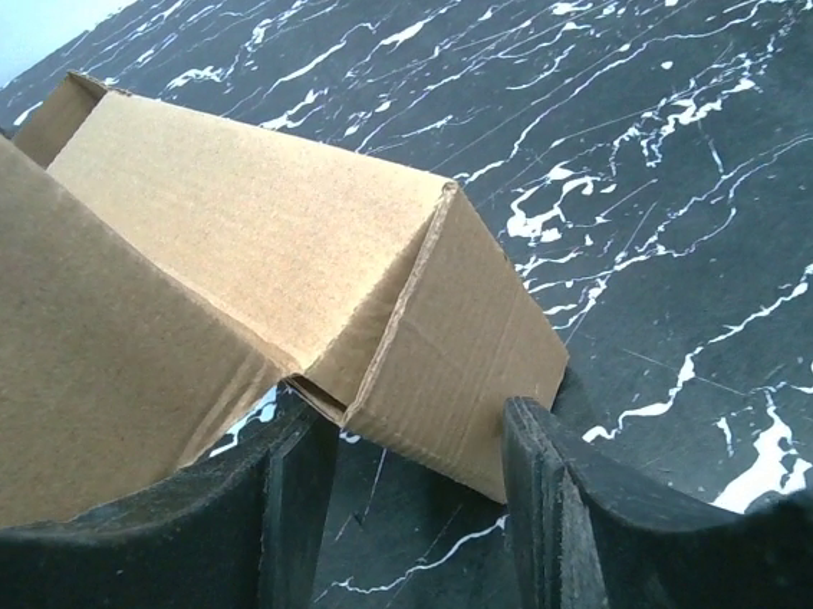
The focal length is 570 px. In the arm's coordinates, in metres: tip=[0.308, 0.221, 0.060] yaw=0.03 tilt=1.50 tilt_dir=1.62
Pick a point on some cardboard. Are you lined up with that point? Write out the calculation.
Cardboard: pixel (354, 266)
Going straight down, the gripper lands at: (415, 410)
Gap right in the picture: about 0.006 m (measured in the arm's xy plane; from this camera angle, the point appears left of the landing spot)
Gap up in the picture: about 0.006 m
Picture right, in the arm's axes = (cos(yaw), sin(yaw)) = (cos(0.03), sin(0.03)) = (1.000, 0.030)
Picture up, in the arm's axes = (-sin(yaw), cos(yaw)) = (-0.030, 1.000)
Move = gap right * picture right + gap up * picture up = 0.006 * (1.000, 0.030) + 0.006 * (-0.030, 1.000) = (0.006, 0.006) m
Target = tip + move = (0.308, 0.221) + (0.006, 0.006) = (0.314, 0.227) m
Length of the move = sqrt(0.006^2 + 0.006^2) = 0.008 m
Lined up (within 0.02 m)? 0.008 < 0.02, so yes
